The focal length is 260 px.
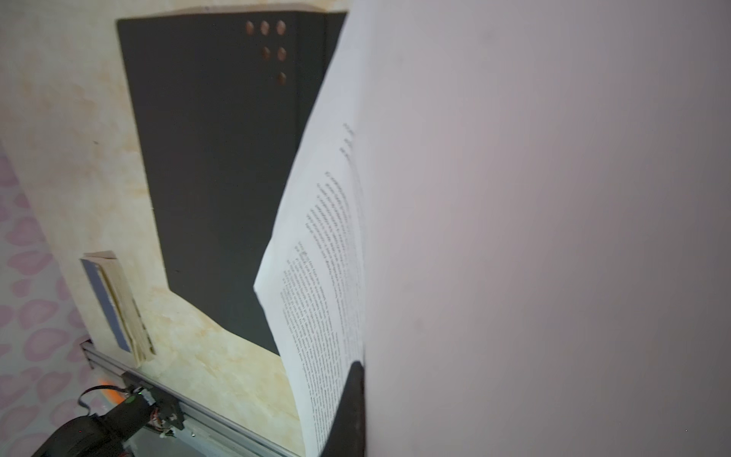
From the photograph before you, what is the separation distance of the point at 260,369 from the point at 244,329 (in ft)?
0.20

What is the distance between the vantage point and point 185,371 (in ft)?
1.44

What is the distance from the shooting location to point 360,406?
0.228 ft

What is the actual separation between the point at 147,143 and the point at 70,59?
0.15 metres

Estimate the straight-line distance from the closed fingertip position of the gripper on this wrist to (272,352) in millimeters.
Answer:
251

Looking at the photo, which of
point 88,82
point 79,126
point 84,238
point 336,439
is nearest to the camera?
point 336,439

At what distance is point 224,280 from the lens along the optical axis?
303 mm

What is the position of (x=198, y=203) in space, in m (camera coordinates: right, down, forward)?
(-0.181, -0.027, 0.281)

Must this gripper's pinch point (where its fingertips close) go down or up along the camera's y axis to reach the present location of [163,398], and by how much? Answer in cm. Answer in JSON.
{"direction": "down", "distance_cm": 25.8}

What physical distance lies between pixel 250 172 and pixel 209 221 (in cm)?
9.1

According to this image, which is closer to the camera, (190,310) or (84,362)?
(190,310)

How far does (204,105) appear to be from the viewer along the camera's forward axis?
9.24 inches

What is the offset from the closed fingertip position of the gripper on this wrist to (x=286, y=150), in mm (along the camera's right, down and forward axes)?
(-62, -111, 115)

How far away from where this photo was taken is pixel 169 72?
243 mm

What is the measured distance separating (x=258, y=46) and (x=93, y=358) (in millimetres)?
882

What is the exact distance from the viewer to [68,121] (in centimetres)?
35.8

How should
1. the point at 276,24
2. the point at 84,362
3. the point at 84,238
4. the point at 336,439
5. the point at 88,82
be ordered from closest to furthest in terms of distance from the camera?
the point at 336,439
the point at 276,24
the point at 88,82
the point at 84,238
the point at 84,362

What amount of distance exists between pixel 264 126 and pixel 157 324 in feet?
1.35

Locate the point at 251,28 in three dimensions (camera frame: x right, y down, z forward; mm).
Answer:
(-84, -141, 190)

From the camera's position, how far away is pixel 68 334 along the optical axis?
647 millimetres

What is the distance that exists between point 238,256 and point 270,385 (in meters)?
0.17

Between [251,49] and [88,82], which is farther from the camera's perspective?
[88,82]

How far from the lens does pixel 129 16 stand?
24.7 cm

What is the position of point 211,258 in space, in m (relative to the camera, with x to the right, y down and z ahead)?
(-0.179, 0.032, 0.301)

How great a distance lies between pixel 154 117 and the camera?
27.2 centimetres

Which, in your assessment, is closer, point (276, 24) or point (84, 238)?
point (276, 24)

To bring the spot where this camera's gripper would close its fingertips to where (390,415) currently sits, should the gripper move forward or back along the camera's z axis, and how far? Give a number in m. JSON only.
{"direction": "back", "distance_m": 0.017}
